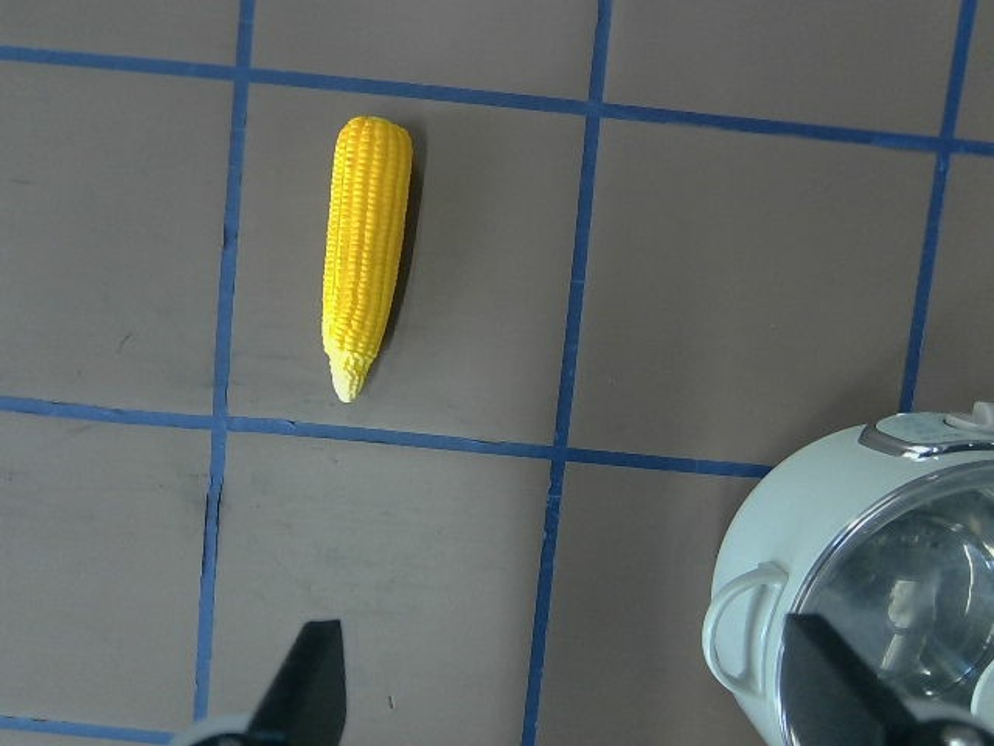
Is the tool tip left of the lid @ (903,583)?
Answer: Yep
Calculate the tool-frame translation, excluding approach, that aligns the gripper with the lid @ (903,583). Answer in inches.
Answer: 10.1 right, 4.5 down
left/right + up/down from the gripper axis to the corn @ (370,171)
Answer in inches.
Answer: 3.7 left, 6.1 up
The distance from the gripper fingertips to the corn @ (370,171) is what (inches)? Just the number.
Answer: 14.1
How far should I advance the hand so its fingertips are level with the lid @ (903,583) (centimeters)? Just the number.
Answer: 30.7
